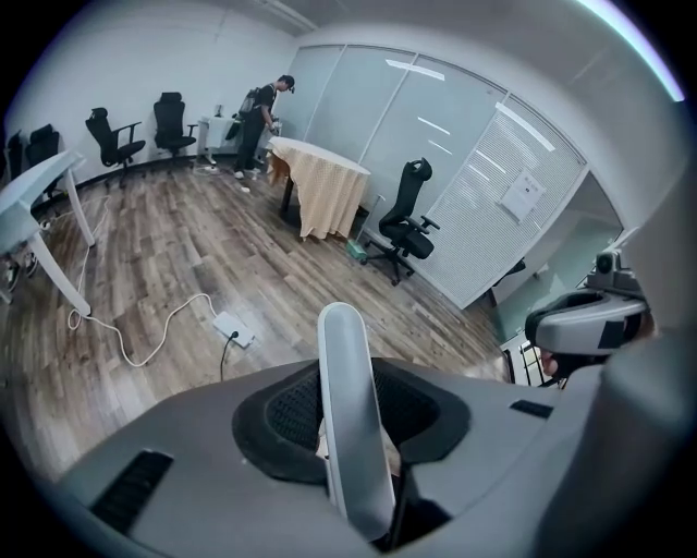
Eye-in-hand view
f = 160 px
Prompt: Looking at this photo, what's the depth of the spot at pixel <301, 140>? Answer in m.
Response: Approx. 2.13 metres.

Prompt: Range to the spot at pixel <245, 217>? Answer in m.
Response: Approx. 1.38 metres.

Prompt: Quick one: how much further out is the spot at pixel <327, 131> than the spot at pixel <498, 259>? Answer in m.
Response: Approx. 0.40 metres.

Prompt: Say the depth of the spot at pixel <304, 161>. Answer in m.
Response: Approx. 1.03 metres.

Prompt: Report the depth value at the spot at pixel <247, 279>. Answer in m.
Response: Approx. 0.99 metres.

Prompt: Can you estimate how far the spot at pixel <245, 217> is from the spot at pixel <498, 259>? Answer in m.
Response: Approx. 2.71 metres.

